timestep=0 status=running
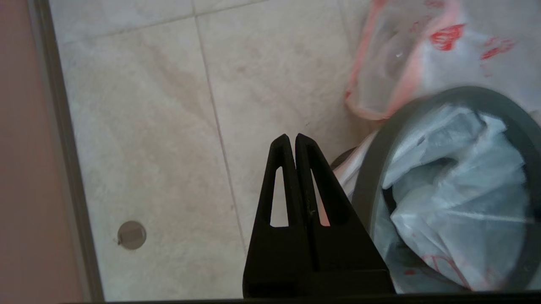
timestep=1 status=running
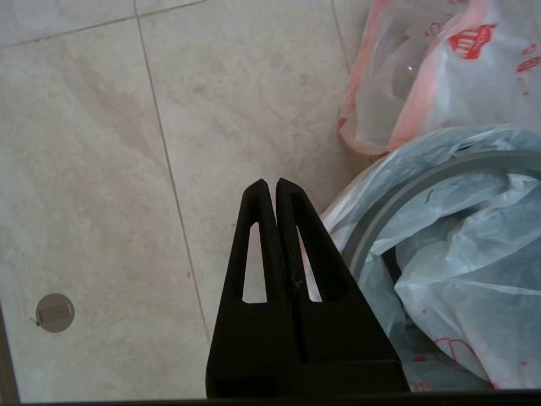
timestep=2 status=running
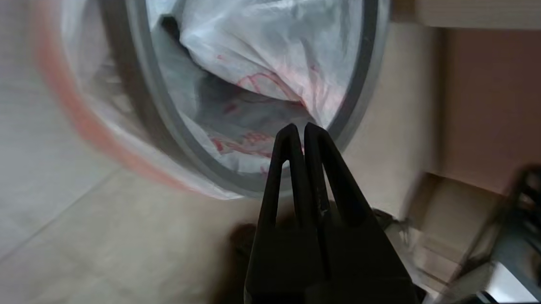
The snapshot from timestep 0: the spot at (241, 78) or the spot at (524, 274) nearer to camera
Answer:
The spot at (524, 274) is nearer.
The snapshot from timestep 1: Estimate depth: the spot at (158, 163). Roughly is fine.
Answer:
That's 57 cm.
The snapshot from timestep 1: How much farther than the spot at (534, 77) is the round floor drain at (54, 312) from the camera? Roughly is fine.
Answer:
Around 19 cm, I think.
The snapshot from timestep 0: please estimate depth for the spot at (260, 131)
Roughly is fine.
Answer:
Around 58 cm.
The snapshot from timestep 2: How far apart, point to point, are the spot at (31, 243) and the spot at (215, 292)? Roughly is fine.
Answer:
They're about 36 cm apart.
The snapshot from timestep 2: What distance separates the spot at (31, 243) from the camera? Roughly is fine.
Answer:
Maybe 40 cm.
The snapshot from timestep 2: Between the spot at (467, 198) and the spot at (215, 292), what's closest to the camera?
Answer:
That's the spot at (215, 292).
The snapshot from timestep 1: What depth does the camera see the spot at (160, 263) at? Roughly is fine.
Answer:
Depth: 56 cm.
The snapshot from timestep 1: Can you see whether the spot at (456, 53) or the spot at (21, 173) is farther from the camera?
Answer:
Looks like the spot at (21, 173).
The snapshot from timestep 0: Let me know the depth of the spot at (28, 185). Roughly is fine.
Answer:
It's 48 cm away.
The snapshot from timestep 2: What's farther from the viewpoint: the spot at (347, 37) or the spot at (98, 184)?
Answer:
Looks like the spot at (98, 184).
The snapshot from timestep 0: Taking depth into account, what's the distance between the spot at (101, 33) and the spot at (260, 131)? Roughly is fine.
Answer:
Roughly 42 cm.
